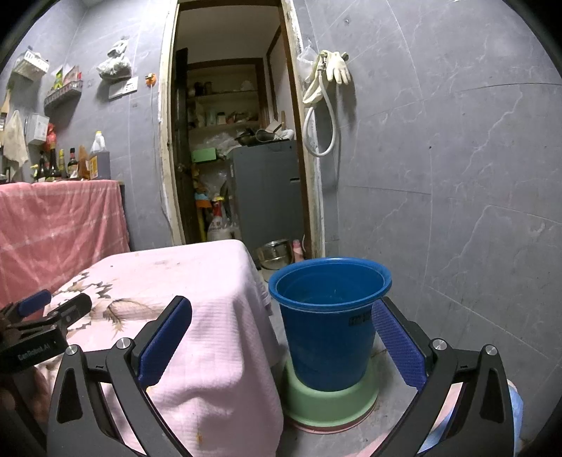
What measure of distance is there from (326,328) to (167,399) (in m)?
0.279

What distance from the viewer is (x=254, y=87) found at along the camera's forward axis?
1956mm

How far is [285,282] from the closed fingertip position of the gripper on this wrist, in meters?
0.395

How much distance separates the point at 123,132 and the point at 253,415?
1147mm

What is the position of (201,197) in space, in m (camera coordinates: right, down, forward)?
(-0.660, -0.315, 1.734)

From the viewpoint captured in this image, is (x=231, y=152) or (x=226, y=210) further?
(x=226, y=210)

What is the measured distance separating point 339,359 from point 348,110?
941 mm

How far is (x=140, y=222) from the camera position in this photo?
86.8 cm

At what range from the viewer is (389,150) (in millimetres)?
655

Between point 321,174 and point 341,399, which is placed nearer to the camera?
point 341,399

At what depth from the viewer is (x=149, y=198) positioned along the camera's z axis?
86.2cm

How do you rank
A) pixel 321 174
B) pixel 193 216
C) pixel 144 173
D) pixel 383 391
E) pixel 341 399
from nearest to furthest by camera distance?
pixel 341 399 → pixel 383 391 → pixel 144 173 → pixel 321 174 → pixel 193 216

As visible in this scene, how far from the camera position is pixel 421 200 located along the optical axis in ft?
1.847

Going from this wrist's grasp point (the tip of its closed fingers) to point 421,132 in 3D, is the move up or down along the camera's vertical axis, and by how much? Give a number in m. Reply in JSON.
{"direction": "up", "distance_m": 0.347}

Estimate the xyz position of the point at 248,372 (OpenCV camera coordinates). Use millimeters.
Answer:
(-41, 184, 245)

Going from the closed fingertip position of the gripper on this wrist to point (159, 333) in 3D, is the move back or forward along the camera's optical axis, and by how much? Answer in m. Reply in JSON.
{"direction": "back", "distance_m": 0.056}

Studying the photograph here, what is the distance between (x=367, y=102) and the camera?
2.257 feet

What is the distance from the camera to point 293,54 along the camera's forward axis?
2.916 feet

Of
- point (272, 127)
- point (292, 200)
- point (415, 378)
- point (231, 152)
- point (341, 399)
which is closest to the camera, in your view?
point (415, 378)

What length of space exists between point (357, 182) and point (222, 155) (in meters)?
1.506

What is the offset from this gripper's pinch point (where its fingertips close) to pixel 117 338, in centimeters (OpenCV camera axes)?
(-20.2, 9.2, 6.0)

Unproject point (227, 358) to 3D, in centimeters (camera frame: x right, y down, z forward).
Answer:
(-6.3, 15.1, 22.7)

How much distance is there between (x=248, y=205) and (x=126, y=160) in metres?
0.800

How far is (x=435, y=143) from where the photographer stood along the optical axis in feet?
1.502

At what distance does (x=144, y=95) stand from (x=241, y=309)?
1072mm

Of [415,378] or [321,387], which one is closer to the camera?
[415,378]

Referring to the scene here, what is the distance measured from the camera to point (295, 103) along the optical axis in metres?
1.017
